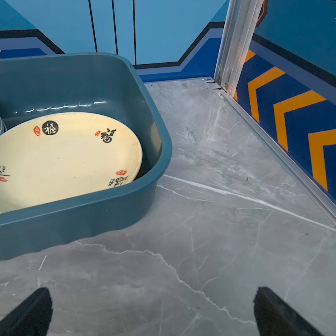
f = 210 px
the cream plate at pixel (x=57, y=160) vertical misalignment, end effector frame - Up 3 mm
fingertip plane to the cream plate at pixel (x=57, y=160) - 150 mm
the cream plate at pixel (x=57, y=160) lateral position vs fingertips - Left 99 mm
